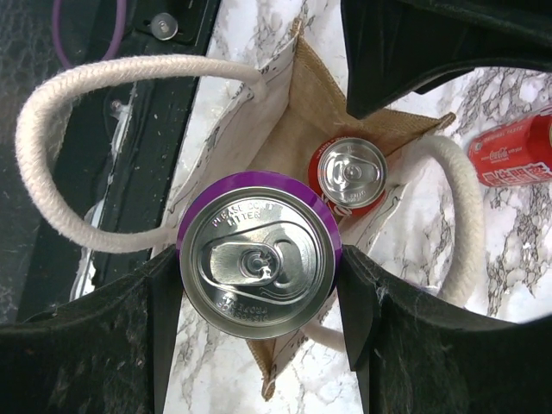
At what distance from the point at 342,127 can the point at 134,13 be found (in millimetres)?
281

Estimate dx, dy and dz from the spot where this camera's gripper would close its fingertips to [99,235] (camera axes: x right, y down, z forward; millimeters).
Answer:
(-76, -6, 8)

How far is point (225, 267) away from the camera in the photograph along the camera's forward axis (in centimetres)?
11.6

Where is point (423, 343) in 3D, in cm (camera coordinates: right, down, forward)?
(2.7, 2.5, 6.3)

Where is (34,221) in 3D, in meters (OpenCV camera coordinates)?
(-0.266, 0.014, 0.368)

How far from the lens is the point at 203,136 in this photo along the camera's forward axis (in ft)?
1.224

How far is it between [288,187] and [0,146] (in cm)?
40.2

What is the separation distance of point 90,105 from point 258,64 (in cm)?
19.0

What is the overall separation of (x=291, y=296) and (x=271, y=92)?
0.626ft

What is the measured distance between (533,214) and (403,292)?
380 mm

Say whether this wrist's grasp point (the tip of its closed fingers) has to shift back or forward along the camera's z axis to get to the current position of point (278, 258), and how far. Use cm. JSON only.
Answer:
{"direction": "back", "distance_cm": 3.3}

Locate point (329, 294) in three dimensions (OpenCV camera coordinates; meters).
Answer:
(0.018, 0.031, 0.122)

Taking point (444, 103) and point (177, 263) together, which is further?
point (444, 103)

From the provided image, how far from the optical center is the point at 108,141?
370 mm

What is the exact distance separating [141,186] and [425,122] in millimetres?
289

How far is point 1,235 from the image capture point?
0.367m

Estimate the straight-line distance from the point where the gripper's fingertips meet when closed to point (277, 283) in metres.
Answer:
0.033

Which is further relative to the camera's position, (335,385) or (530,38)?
(335,385)

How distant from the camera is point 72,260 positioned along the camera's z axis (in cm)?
36.7

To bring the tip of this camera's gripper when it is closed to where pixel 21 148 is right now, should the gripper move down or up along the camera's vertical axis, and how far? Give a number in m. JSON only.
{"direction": "up", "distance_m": 0.040}

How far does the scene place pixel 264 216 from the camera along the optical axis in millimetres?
115

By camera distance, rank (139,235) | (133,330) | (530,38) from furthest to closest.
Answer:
(139,235) → (530,38) → (133,330)

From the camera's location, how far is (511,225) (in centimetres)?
37.3

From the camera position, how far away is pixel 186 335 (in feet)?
1.211

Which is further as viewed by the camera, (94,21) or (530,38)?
(94,21)

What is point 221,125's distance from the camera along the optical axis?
227mm

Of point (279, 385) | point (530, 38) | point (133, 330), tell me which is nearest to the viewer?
point (133, 330)
